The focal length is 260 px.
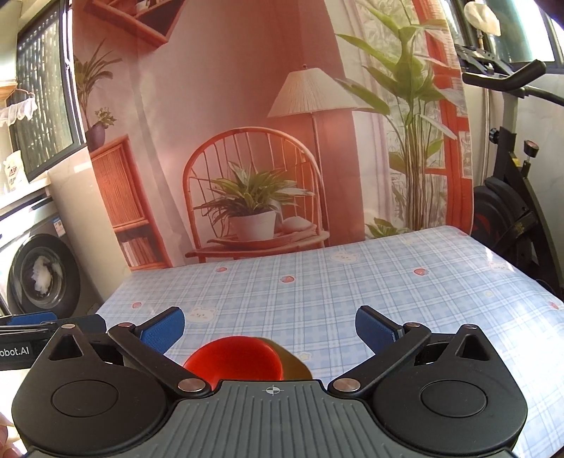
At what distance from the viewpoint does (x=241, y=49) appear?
56.4 cm

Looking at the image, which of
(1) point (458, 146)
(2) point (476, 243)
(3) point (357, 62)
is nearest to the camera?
(2) point (476, 243)

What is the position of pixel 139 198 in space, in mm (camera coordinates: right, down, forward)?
(-431, -156, 782)

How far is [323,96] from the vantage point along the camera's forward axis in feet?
1.998

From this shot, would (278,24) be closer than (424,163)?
Yes

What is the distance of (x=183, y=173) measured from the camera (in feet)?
2.430

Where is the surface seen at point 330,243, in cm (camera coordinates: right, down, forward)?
(18.7, -0.5, 81.6)

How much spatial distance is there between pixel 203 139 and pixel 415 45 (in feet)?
2.254

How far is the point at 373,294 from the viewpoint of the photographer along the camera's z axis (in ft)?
1.434

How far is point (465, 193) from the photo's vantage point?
0.658 meters

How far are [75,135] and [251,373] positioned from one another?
158.8cm

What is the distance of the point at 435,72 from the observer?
526 mm

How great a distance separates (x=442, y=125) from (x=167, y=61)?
82.2cm

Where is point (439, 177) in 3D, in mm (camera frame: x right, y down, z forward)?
(514, -206, 664)

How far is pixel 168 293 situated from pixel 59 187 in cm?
119.6

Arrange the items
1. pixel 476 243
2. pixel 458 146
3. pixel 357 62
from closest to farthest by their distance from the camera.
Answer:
pixel 476 243 → pixel 357 62 → pixel 458 146

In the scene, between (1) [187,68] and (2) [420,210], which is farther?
(2) [420,210]

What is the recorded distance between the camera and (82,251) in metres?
1.302

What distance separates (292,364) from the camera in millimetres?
278

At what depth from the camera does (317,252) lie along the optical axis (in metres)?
0.628

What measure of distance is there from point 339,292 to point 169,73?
727 millimetres

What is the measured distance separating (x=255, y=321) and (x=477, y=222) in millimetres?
892

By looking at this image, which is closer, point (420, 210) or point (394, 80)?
point (394, 80)
